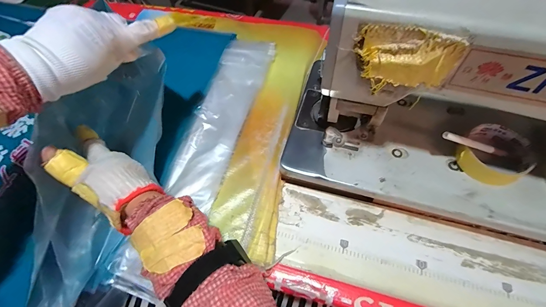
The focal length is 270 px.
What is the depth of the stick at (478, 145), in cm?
35.1
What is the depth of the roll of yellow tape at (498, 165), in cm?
35.9
